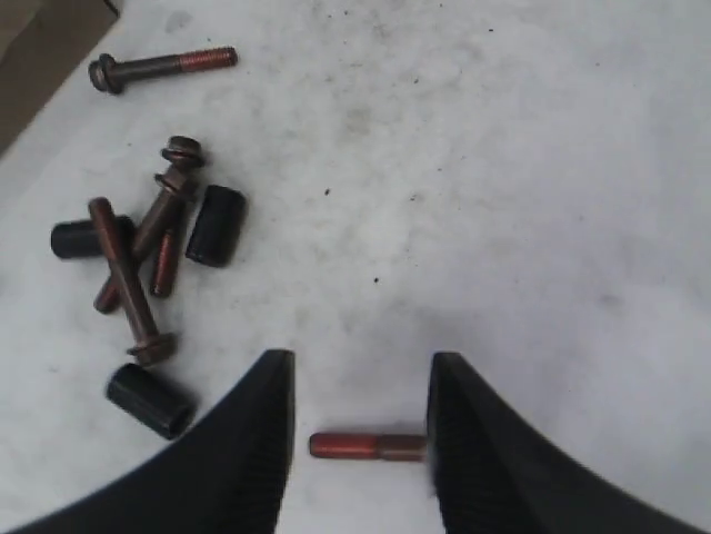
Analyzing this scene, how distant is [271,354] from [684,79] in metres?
0.22

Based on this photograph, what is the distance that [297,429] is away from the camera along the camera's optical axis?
0.22m

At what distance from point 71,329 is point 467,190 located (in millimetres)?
190

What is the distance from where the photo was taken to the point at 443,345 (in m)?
0.22

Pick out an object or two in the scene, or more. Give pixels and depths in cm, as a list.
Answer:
- spare sleeve [216,225]: 24.0 cm
- bolt [362,446]: 20.5 cm

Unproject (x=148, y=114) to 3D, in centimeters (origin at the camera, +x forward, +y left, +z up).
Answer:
(28.2, 10.6, 6.6)

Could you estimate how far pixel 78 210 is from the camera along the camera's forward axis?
0.893 ft

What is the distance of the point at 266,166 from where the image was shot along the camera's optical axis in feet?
0.85

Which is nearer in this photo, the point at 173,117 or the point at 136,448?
the point at 136,448

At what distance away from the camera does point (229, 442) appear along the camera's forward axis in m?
0.08

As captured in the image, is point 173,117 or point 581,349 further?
point 173,117

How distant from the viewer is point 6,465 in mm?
241

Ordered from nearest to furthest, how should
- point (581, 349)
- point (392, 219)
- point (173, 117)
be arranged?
point (581, 349) → point (392, 219) → point (173, 117)

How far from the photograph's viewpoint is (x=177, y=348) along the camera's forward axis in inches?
9.50

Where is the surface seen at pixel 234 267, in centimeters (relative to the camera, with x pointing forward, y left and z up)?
(24.8, 5.5, -1.1)

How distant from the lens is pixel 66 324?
255mm

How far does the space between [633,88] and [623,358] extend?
11.6cm

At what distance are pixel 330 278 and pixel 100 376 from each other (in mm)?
111
